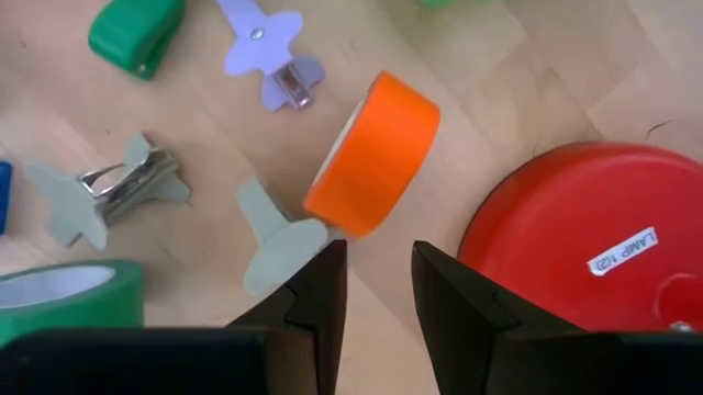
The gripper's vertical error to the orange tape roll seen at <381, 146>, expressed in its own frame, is 3.1 centimeters up.
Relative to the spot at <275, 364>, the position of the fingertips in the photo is higher.
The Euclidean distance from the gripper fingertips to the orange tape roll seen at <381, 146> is 3.5 centimeters.
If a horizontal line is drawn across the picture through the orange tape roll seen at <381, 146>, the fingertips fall below it.
